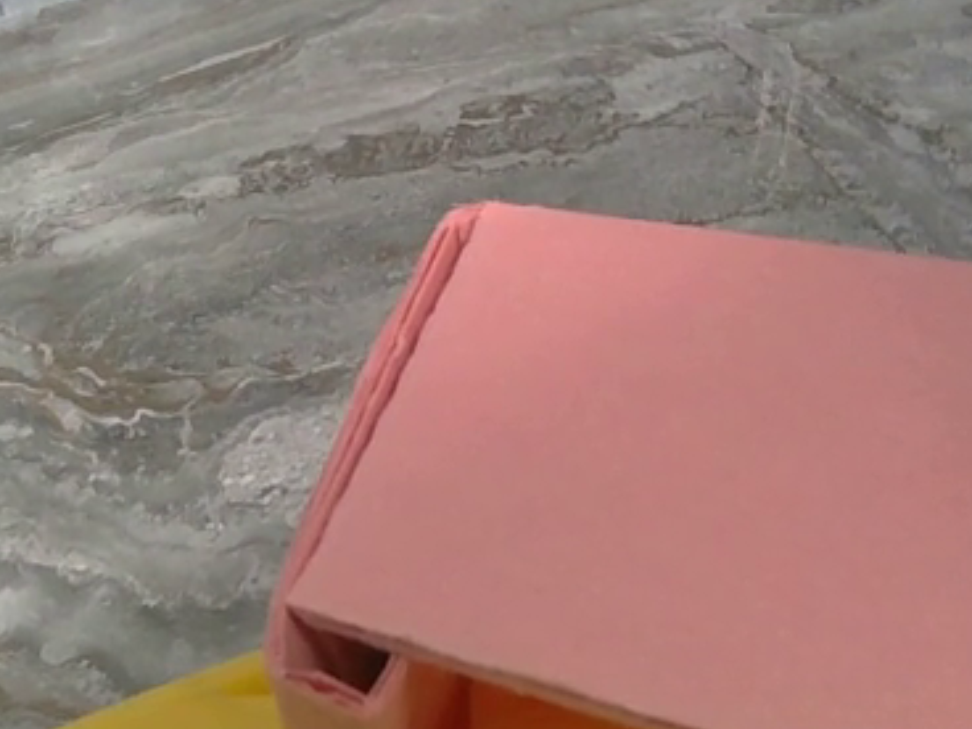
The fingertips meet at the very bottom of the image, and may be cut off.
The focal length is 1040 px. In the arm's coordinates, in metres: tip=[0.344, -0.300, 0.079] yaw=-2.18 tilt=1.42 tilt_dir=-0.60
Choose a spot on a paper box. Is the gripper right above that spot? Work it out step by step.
Paper box: pixel (798, 489)
Where the gripper would land: (402, 695)
Offset right in the picture: about 0.025 m
Offset up in the picture: about -0.013 m, after correcting for the viewing angle (in raw pixels, the point is above the landing spot)
Picture right, in the arm's axes = (cos(yaw), sin(yaw)) = (cos(-2.18), sin(-2.18)) = (-0.572, -0.820)
Picture up, in the arm's axes = (-sin(yaw), cos(yaw)) = (0.820, -0.572)
Move = offset right * picture right + offset up * picture up = 0.025 * (-0.572, -0.820) + (-0.013) * (0.820, -0.572) = (-0.025, -0.013) m
Goal = tip + move = (0.344, -0.300) + (-0.025, -0.013) = (0.319, -0.313) m
Distance to move = sqrt((-0.025)^2 + (-0.013)^2) = 0.028 m
Lined up (within 0.02 m)? 0.028 >= 0.02, so no
